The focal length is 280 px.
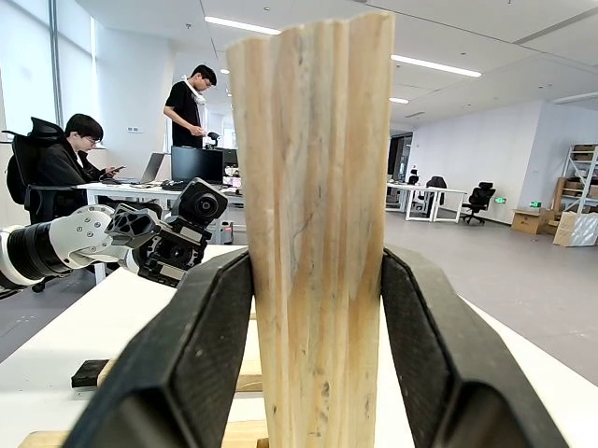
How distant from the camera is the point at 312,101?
0.271 feet

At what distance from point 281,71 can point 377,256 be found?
0.062 m

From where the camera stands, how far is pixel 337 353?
9.6 centimetres

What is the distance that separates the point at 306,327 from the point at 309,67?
0.260 ft

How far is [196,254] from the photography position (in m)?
0.322

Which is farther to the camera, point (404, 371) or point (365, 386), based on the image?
point (365, 386)

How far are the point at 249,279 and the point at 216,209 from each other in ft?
0.819

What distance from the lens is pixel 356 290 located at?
91mm

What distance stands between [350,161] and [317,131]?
0.013 metres

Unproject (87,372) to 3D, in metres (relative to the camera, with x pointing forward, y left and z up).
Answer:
(0.331, 0.260, -0.158)

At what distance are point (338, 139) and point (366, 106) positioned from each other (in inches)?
0.47

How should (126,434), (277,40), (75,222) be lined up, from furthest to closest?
(75,222) > (277,40) > (126,434)

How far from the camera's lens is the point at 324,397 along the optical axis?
101mm

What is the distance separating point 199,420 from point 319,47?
97mm

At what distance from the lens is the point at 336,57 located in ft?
0.260

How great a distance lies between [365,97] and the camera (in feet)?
0.269

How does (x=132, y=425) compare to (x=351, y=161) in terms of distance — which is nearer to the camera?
(x=132, y=425)

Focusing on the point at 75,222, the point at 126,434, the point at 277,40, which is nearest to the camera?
the point at 126,434

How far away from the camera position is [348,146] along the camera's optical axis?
85 millimetres

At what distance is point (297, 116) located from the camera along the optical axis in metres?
0.084

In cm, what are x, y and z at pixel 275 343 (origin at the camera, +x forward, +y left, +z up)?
(9.8, 1.2, -3.6)

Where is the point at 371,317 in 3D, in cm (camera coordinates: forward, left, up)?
(9.5, -2.0, -2.7)
